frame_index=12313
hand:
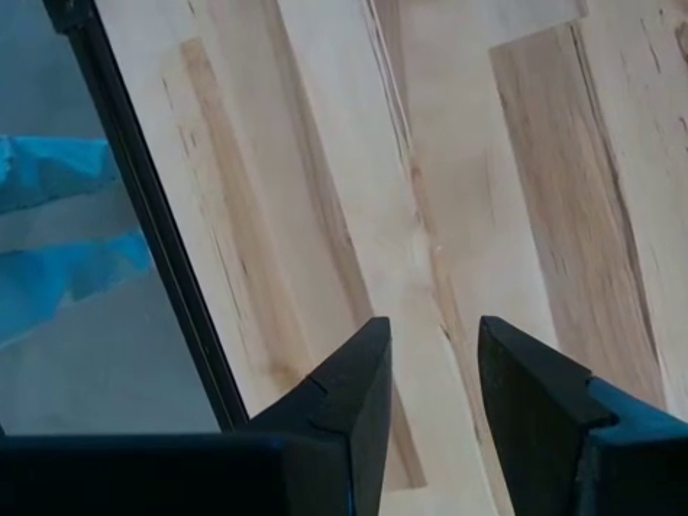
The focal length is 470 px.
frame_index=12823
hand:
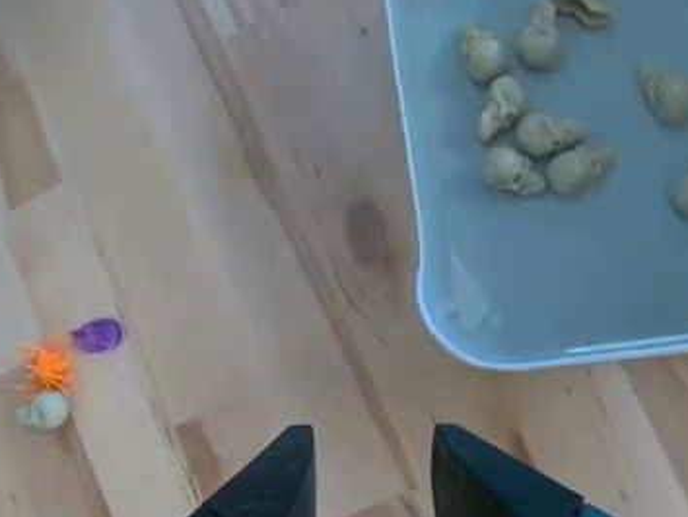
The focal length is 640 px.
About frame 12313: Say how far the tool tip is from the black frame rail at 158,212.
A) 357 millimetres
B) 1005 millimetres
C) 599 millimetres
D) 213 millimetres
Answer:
D
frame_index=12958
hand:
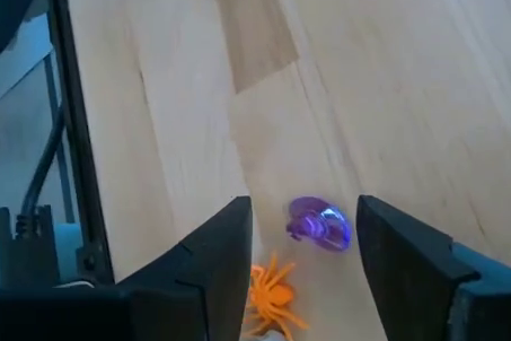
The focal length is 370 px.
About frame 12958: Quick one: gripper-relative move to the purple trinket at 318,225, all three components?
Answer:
Right: 4 millimetres / down: 13 millimetres / forward: 13 millimetres.
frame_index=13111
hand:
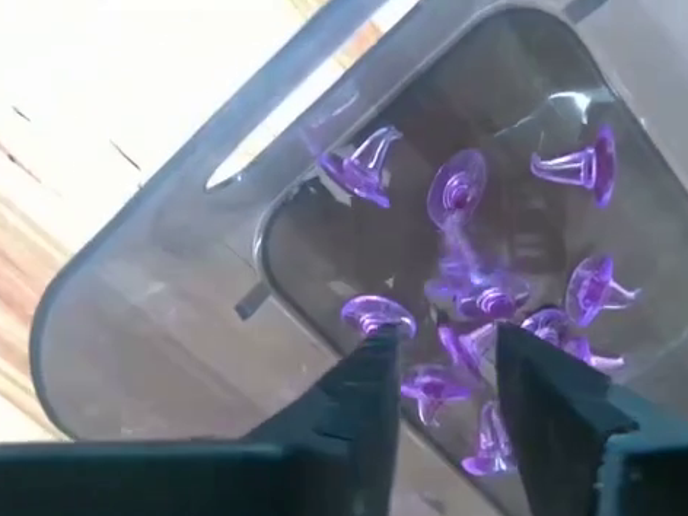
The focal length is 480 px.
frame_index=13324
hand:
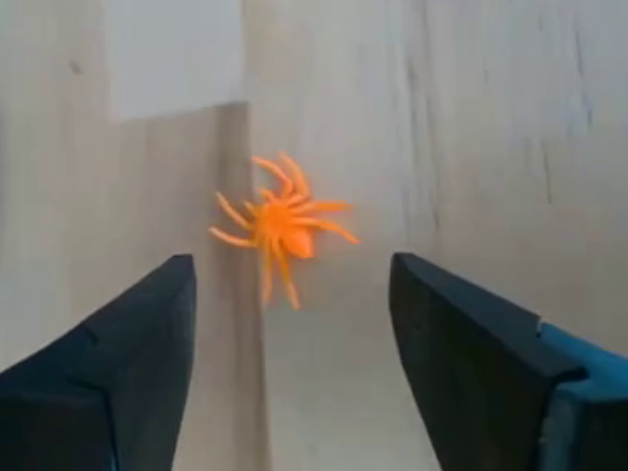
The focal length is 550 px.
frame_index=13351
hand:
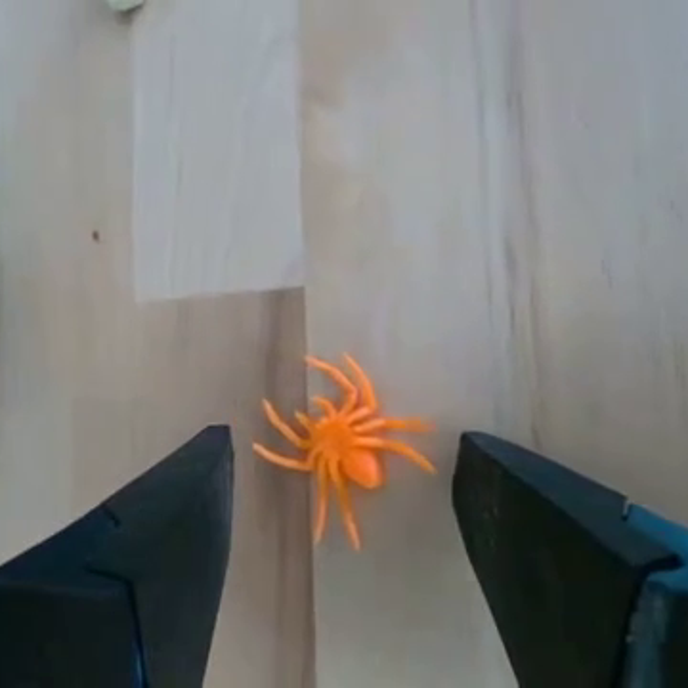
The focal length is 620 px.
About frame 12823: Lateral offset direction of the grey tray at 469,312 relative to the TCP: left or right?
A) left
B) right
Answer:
B
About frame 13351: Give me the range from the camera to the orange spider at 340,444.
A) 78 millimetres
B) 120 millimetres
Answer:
B
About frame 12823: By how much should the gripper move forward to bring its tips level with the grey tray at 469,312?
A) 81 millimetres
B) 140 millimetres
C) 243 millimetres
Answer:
B
